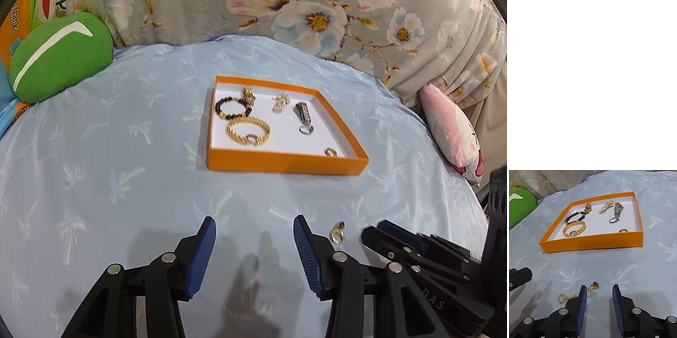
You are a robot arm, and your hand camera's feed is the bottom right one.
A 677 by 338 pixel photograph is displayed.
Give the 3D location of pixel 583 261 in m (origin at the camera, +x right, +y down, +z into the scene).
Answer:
(-0.017, 0.012, 0.205)

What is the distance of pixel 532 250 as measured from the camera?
11.39 inches

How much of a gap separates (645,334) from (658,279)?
105 millimetres

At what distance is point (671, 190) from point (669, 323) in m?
0.41

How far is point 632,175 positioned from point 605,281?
0.45m

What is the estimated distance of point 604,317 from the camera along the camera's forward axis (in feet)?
0.42

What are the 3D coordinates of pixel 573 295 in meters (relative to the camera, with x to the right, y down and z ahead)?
(-0.028, 0.059, 0.161)

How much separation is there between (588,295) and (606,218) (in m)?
0.20

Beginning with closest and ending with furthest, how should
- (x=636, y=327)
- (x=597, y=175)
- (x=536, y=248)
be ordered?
(x=636, y=327) → (x=536, y=248) → (x=597, y=175)

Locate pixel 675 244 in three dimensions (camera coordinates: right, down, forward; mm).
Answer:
(140, -18, 168)

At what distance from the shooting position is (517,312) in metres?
0.17

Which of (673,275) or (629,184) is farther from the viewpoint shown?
(629,184)

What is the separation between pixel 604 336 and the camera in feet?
0.37

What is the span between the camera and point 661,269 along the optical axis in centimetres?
14.7

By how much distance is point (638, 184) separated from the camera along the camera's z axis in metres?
0.35

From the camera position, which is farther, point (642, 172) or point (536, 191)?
point (536, 191)

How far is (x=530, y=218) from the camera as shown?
49.7 centimetres

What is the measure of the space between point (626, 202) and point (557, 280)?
0.28 meters

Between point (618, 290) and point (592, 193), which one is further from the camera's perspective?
point (592, 193)

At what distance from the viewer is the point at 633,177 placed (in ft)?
1.25

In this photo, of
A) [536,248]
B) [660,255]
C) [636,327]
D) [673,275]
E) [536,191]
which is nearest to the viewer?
[636,327]

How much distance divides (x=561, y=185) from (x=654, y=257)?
1.996 feet

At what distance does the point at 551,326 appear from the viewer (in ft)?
0.20
